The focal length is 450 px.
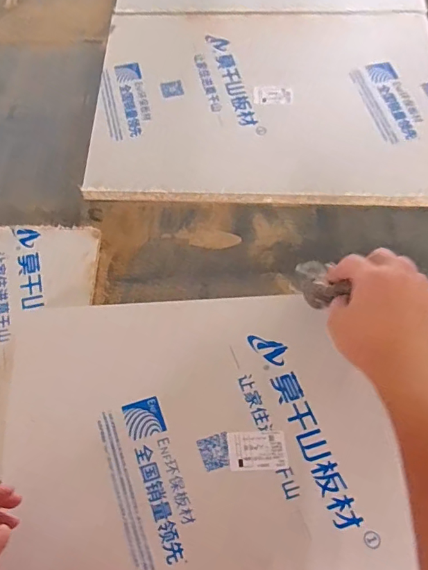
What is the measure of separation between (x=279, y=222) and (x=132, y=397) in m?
0.332

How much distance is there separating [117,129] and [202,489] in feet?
1.795

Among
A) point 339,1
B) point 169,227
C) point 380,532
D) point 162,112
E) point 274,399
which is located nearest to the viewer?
point 380,532

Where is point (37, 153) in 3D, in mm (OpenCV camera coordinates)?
(-277, -201, 714)

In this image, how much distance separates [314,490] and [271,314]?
0.201 metres

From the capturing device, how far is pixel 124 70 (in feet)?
2.618

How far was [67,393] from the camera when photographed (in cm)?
47.6

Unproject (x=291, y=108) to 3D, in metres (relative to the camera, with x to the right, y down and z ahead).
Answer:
(0.112, -0.265, 0.771)

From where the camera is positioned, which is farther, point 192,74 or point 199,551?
point 192,74

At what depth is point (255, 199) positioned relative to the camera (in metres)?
0.679

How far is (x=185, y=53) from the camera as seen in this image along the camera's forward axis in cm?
82.4

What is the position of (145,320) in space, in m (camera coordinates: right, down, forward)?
(-0.082, 0.044, 0.534)

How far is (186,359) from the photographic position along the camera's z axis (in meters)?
0.509

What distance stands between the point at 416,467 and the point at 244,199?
43.3 cm

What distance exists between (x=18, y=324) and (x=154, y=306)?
6.96 inches

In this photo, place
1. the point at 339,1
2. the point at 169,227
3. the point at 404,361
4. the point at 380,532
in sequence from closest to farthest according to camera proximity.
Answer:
the point at 404,361
the point at 380,532
the point at 169,227
the point at 339,1

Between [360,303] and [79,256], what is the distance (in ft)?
1.190

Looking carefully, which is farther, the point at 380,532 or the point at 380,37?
the point at 380,37

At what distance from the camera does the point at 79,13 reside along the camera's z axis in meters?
0.904

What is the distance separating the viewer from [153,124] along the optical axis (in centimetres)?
73.8

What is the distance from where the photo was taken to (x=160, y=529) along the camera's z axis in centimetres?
40.9

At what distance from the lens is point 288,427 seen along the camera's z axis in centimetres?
47.5
